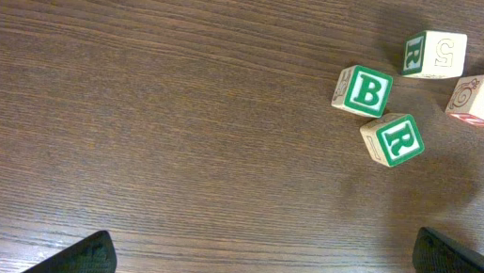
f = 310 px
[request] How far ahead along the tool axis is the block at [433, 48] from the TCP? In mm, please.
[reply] 150
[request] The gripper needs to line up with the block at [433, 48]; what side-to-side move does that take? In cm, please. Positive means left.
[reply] -11.8
